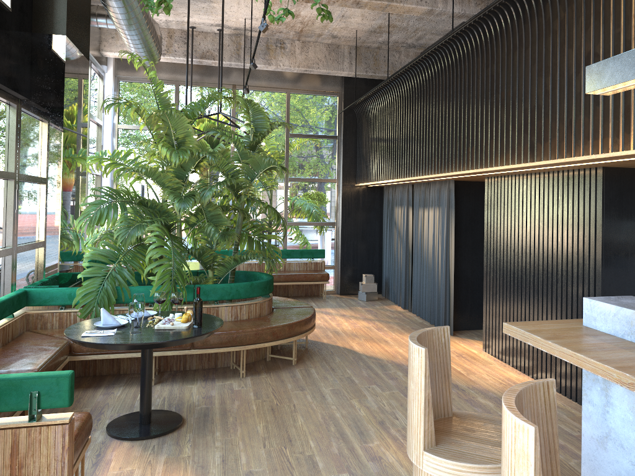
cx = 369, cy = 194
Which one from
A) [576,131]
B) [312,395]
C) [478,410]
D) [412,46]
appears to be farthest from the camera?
[412,46]

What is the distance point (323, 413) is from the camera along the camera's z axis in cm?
441

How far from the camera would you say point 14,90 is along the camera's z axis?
4849 mm

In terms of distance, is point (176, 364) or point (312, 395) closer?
point (312, 395)

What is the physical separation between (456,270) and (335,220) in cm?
350

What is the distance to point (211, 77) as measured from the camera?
31.8 ft

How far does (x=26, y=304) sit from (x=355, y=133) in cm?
629

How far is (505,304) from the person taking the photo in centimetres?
595

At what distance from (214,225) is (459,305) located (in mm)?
3416

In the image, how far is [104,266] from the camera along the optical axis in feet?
17.4

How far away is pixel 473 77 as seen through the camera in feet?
18.7

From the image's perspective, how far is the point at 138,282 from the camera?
21.3ft

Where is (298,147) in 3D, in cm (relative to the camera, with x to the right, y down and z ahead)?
(-133, -87, 1021)

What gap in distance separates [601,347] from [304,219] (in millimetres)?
8040

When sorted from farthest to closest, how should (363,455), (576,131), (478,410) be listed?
(478,410) → (576,131) → (363,455)

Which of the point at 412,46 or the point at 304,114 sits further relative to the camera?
the point at 304,114

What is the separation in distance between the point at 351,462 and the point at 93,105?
7.29 meters

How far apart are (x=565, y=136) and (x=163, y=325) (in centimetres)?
330

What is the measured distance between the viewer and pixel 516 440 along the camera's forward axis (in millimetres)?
1484

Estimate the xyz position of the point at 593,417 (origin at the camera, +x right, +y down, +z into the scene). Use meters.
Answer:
(1.17, 1.17, 2.89)

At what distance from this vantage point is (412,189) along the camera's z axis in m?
8.89

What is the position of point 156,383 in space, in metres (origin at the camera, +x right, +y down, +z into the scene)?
(-1.97, 1.75, 5.08)

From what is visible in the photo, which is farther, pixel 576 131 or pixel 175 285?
pixel 175 285
